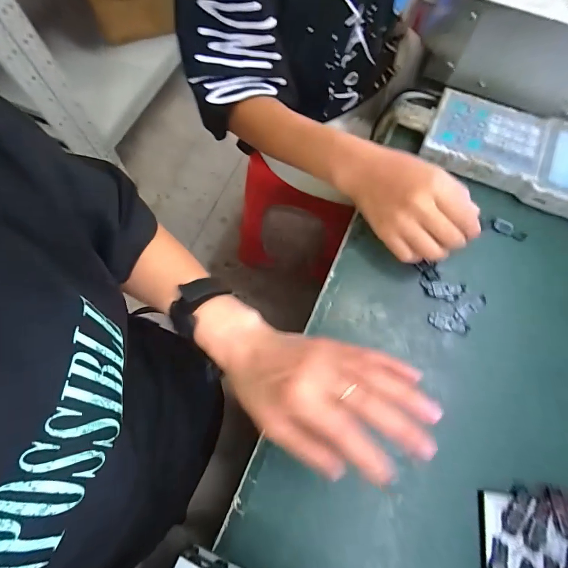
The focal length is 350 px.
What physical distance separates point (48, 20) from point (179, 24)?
1.105 meters

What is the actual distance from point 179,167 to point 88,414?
115.5 cm

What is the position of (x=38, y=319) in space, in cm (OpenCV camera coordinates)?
(-14.0, 2.0, 19.8)

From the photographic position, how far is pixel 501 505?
0.291m

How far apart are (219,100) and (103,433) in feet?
1.282

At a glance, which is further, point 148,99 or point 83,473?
point 148,99

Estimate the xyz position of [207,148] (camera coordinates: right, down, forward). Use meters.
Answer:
(-0.266, -0.473, 1.207)

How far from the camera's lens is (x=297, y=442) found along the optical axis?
253 millimetres

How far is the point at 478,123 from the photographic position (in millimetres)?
400

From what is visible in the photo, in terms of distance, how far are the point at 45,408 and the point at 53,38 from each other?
131.4cm

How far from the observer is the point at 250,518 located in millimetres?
298

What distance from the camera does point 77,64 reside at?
107.6 centimetres

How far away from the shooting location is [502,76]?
1.336 feet

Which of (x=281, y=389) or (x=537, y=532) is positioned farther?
(x=537, y=532)

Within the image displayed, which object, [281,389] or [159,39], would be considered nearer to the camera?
[281,389]

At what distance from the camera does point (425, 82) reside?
0.439 metres

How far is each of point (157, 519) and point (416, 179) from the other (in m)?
0.445

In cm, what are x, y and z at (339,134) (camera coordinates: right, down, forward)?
(5.8, -15.8, 36.4)

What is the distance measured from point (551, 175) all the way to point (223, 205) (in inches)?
38.65

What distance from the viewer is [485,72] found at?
1.348ft

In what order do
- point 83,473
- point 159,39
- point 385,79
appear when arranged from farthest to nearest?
point 159,39 → point 385,79 → point 83,473

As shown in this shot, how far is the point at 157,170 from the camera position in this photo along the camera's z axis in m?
1.242

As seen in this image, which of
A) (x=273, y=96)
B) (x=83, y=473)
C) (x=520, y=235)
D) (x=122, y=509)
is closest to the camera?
(x=83, y=473)
